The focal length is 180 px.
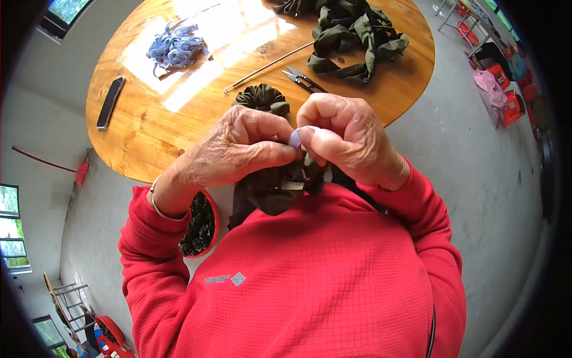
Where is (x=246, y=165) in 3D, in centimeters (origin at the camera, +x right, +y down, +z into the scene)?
(-2.1, -1.0, 14.6)

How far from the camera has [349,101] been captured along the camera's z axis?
0.129 metres

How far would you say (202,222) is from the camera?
86.8 centimetres

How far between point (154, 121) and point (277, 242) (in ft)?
1.160

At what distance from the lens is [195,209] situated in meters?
0.879

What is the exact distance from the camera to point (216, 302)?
14.1 cm

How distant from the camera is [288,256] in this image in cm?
17.9

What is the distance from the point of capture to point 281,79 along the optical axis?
0.976 ft

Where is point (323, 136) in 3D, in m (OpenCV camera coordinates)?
(0.039, -0.032, 0.138)

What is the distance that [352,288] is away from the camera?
0.441 feet

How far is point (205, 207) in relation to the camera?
889 millimetres

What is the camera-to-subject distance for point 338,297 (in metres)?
0.127

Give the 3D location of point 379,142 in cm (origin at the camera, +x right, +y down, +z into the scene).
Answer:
(8.6, -2.9, 12.8)
